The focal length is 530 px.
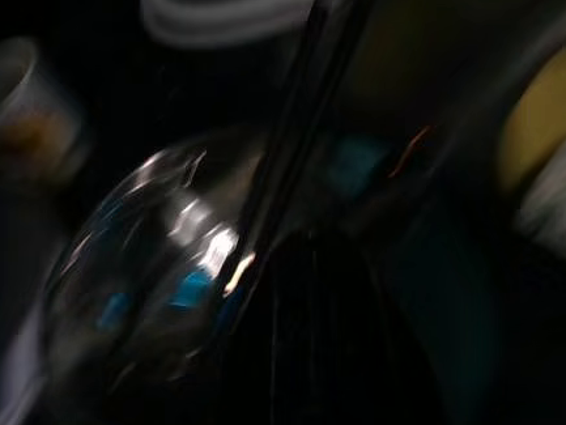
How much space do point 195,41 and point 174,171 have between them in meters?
0.19

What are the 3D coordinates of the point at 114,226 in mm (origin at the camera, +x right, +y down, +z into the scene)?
(-82, 7, 259)

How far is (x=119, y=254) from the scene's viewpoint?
255 mm

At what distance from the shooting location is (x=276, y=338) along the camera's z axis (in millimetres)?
79

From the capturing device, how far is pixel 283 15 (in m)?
0.38

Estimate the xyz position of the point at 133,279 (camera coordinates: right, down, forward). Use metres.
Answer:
(-0.070, 0.031, 0.251)

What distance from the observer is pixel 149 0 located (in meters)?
0.41

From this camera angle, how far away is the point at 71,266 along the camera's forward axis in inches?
9.96

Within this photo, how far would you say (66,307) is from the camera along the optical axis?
24.7 cm

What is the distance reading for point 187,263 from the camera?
25.0 cm

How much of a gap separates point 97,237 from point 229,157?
7.5 centimetres

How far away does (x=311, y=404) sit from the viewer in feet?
0.24

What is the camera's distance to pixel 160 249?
0.25 m

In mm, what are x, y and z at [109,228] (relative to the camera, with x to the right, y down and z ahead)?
(-85, 7, 259)
